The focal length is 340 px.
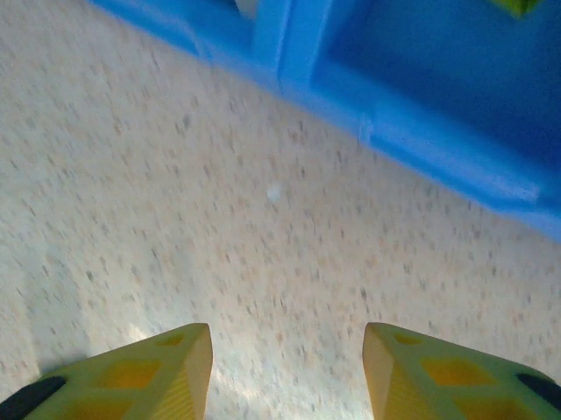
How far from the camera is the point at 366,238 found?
18.4 centimetres

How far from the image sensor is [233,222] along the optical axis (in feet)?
0.624

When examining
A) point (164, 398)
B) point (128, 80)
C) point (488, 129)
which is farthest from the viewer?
point (128, 80)

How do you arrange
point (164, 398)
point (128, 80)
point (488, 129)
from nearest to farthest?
point (164, 398), point (488, 129), point (128, 80)

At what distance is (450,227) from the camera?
0.180m

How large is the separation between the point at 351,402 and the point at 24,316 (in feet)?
0.638

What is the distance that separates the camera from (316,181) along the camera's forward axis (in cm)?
18.6

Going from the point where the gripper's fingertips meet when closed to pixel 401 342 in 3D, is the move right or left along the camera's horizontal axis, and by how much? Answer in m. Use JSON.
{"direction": "right", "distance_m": 0.026}

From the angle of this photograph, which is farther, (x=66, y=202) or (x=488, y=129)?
(x=66, y=202)

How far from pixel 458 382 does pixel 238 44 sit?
13.0 centimetres

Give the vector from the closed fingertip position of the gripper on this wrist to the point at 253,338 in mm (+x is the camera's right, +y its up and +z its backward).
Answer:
(-17, -34, -96)

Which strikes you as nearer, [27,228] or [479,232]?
[479,232]

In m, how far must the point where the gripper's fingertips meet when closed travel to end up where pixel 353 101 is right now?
0.089

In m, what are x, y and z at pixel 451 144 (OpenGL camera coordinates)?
(0.063, 0.026, -0.127)

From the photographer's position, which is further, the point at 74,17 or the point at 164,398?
the point at 74,17

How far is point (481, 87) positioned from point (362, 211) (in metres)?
0.088

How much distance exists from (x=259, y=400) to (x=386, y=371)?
13.8 cm

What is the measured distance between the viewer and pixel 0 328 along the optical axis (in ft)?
0.661

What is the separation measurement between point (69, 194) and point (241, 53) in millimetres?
136

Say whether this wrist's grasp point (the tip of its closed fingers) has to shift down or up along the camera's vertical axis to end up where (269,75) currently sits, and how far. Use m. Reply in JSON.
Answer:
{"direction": "up", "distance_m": 0.088}

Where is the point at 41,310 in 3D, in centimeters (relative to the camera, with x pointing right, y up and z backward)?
(-14.1, -5.7, -20.0)

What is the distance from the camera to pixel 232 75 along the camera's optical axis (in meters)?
0.190

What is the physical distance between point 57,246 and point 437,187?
0.712ft

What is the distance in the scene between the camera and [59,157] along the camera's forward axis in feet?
0.653

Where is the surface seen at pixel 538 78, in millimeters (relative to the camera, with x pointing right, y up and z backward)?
(131, 69, -173)

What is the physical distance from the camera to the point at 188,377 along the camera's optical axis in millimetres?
73

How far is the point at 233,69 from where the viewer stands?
15.1 centimetres
